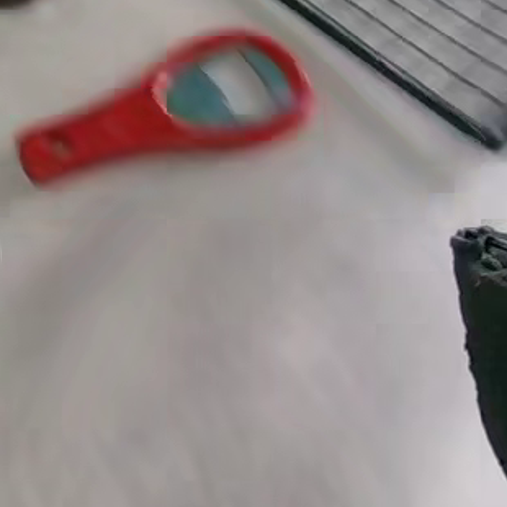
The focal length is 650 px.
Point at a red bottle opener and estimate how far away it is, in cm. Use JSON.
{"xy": [139, 120], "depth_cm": 18.3}
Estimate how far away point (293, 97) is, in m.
0.191
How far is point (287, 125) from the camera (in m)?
0.185
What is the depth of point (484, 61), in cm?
20.3
